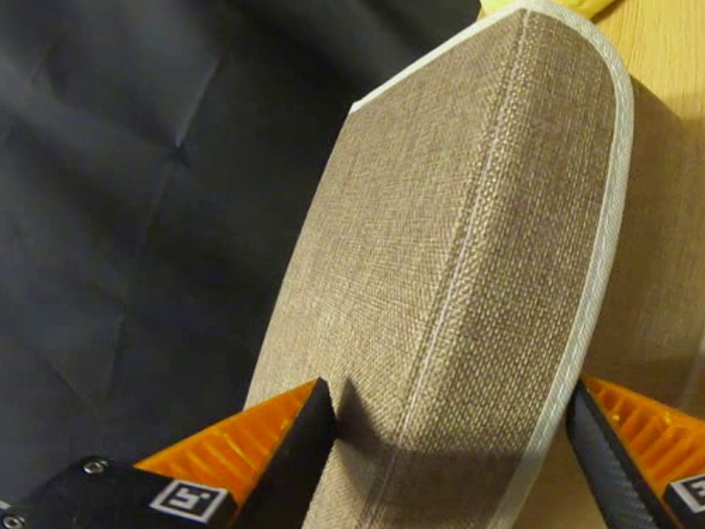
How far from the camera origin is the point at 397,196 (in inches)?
6.71

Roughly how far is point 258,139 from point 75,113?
0.398 metres

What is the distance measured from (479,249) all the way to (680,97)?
252 millimetres

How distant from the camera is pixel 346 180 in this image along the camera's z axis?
23.8 cm

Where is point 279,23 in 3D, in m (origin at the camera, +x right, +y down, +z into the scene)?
(-0.169, -0.534, 0.795)

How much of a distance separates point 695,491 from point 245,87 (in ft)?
2.986

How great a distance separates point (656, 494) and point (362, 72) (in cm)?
92.7

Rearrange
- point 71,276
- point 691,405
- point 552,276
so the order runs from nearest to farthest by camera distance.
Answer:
point 552,276 < point 691,405 < point 71,276

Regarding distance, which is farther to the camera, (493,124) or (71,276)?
(71,276)

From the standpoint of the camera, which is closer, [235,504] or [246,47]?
[235,504]

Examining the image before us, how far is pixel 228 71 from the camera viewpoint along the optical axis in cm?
79.7

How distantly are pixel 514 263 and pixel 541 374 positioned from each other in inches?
1.54

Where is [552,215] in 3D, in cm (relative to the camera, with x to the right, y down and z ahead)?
(5.6, -1.5, 12.1)

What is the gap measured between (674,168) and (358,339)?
0.157 metres

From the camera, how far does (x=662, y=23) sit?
255 millimetres

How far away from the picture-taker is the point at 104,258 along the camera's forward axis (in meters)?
0.845

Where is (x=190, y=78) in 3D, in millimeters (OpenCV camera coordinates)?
(-330, -390, 788)

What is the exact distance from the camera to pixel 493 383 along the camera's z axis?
0.390ft

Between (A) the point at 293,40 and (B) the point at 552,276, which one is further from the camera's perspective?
(A) the point at 293,40

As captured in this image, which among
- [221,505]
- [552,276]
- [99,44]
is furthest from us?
[99,44]

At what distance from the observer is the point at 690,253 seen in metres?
0.173

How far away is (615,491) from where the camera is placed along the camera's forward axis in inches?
3.32

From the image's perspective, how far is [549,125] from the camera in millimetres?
119
